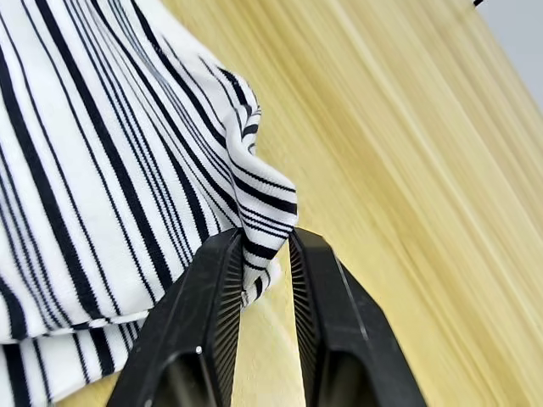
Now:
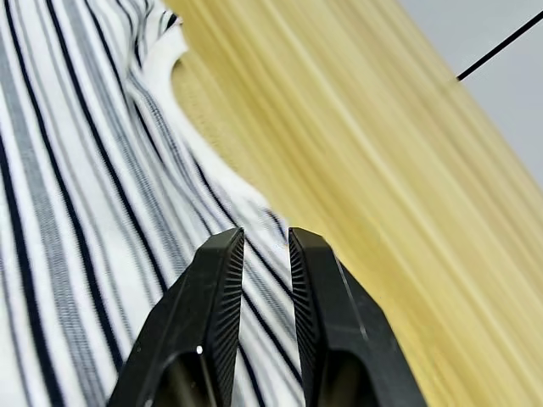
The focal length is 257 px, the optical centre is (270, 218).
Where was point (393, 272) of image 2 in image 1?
[373, 171]
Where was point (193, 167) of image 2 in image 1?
[141, 30]
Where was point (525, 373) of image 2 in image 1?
[507, 281]
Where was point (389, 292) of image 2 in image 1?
[366, 188]
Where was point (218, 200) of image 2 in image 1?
[172, 69]
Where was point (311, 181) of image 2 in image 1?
[287, 69]
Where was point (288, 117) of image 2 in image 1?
out of view
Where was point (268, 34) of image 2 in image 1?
out of view
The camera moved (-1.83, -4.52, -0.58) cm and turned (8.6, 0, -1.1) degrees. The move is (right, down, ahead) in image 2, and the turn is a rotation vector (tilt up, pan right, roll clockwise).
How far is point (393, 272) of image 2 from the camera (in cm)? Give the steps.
Same point in image 1: (373, 171)
Lens distortion: small
Corrected for the turn = (373, 171) rotated by (-8.6, 0, 1.1) degrees = (372, 212)
Parallax in y = 212 - 272 = -60 px
Pixels from centre = 212 - 218 = -6 px
Depth = (focal length × move down - pixels from centre × move ahead) / parallax = (257 × (-4.52) - (-6) × (-0.58)) / (-60) = (-1161.64 - 3.48) / (-60) = -1165.12 / (-60) = 19.4 cm
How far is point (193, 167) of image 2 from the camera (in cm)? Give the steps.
Same point in image 1: (141, 30)
Lens distortion: small
Corrected for the turn = (141, 30) rotated by (-8.6, 0, 1.1) degrees = (156, 82)
Parallax in y = 82 - 167 = -85 px
Pixels from centre = 82 - 218 = -136 px
Depth = (focal length × move down - pixels from centre × move ahead) / parallax = (257 × (-4.52) - (-136) × (-0.58)) / (-85) = (-1161.64 - 78.88) / (-85) = -1240.52 / (-85) = 14.6 cm
